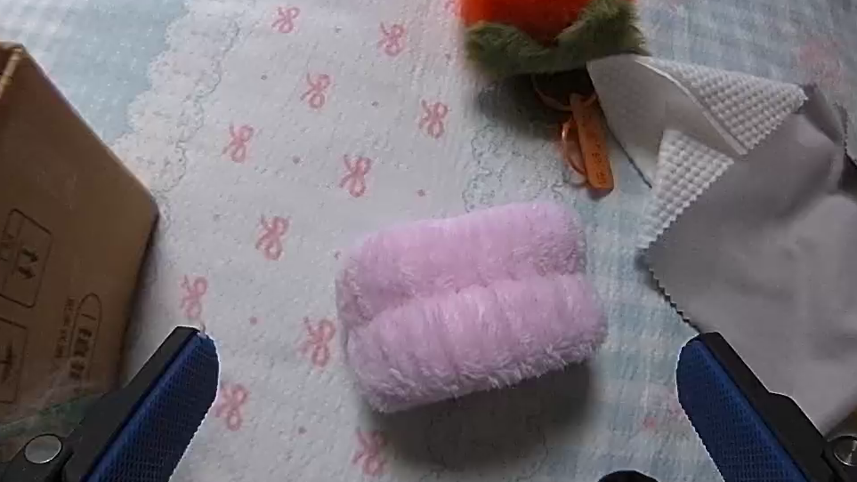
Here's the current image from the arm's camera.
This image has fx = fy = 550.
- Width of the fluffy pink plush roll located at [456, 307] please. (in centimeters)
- 4.6 centimeters
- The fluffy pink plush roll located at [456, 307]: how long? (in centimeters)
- 7.0 centimeters
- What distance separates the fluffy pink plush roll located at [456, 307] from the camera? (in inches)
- 5.4 inches
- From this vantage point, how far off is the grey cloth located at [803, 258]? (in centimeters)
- 19.1 centimeters
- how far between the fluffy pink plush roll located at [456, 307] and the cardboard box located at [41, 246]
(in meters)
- 0.111 meters
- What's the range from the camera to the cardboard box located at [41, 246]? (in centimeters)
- 11.3 centimeters
